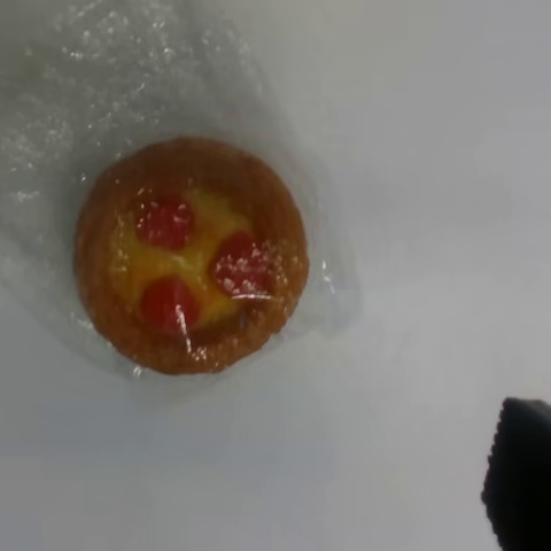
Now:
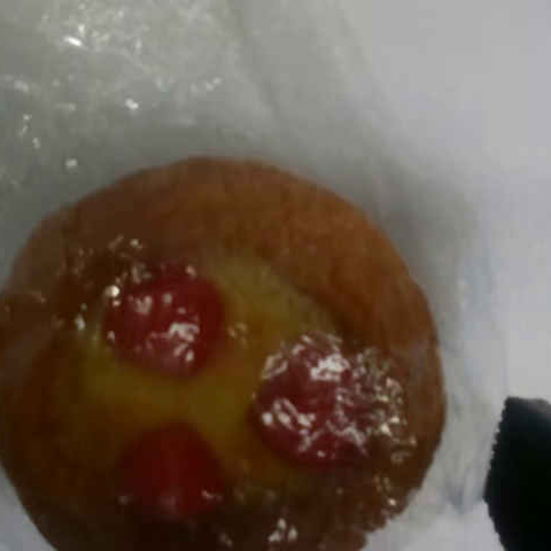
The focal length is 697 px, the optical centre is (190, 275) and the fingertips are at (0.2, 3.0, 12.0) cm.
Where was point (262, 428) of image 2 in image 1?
[215, 280]
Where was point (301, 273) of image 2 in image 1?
[236, 201]
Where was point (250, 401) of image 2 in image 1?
[209, 266]
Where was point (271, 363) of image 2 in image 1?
[220, 246]
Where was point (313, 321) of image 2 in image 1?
[242, 226]
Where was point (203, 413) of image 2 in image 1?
[185, 272]
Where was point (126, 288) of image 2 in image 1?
[148, 205]
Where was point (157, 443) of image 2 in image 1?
[162, 287]
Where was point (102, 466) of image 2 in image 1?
[134, 300]
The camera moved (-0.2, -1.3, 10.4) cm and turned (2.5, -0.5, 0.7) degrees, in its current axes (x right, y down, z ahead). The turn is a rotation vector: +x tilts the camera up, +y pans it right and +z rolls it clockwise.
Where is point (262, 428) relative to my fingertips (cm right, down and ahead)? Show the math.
Same point in image 1: (215, 280)
Lens distortion: small
With the camera's turn undone = (215, 280) rotated by (-2.5, 0.5, -0.7) degrees = (221, 310)
Disparity in y = 310 − 428 = -118 px
Pixels from centre = 310 − 275 = 35 px
Depth = (focal length × move down − pixels from centre × move ahead) / disparity = (697 × (-1.3) − 35 × 10.4) / (-118) = (-906.1 − 364) / (-118) = -1270.1 / (-118) = 10.8 cm
Right of the camera = (x − centre x) × depth / focal length = (262 − 190) × 10.8 / 697 = 1.1 cm
Down from the camera = (y − centre y) × depth / focal length = (428 − 275) × 10.8 / 697 = 2.4 cm
Offset = (right, down, depth) − fingertips = (1.1, 2.4, 10.8) − (0.2, 3.0, 12.0) = (0.9, -0.6, -1.2) cm
Would closing now pinch that exact spot? maybe
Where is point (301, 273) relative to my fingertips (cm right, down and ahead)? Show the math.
Same point in image 1: (236, 201)
Lens distortion: small
With the camera's turn undone = (236, 201) rotated by (-2.5, 0.5, -0.7) degrees = (241, 231)
Disparity in x = 241 − 301 = -60 px
Pixels from centre = 241 − 190 = 51 px
Depth = (focal length × move right − pixels from centre × move ahead) / disparity = (697 × (-0.2) − 51 × 10.4) / (-60) = (-139.4 − 530.4) / (-60) = -669.8 / (-60) = 11.2 cm
Right of the camera = (x − centre x) × depth / focal length = (301 − 190) × 11.2 / 697 = 1.8 cm
Down from the camera = (y − centre y) × depth / focal length = (273 − 275) × 11.2 / 697 = 0.0 cm
Offset = (right, down, depth) − fingertips = (1.8, 0.0, 11.2) − (0.2, 3.0, 12.0) = (1.6, -3.0, -0.8) cm
Would closing now pinch that exact spot? no
